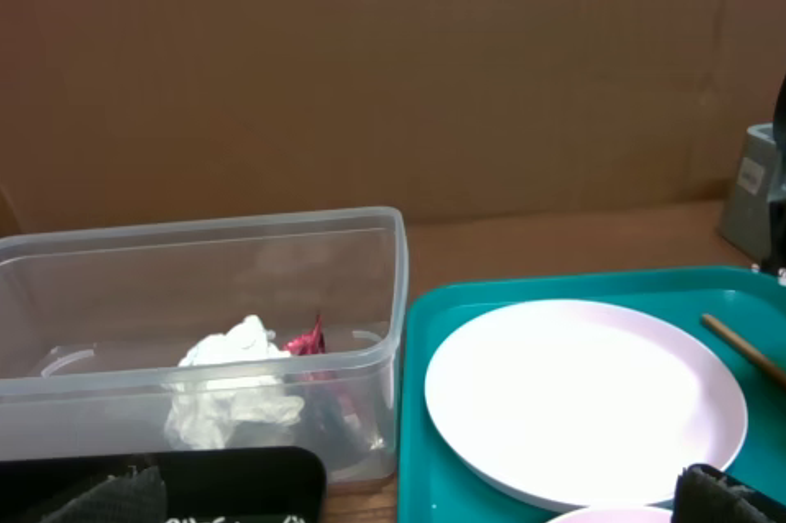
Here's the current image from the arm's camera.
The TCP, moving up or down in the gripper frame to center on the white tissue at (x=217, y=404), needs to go 0.085 m down.
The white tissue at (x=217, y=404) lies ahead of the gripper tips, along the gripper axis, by 0.133 m.
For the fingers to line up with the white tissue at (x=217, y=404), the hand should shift 0.097 m left.
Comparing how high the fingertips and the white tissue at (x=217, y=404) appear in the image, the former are lower.
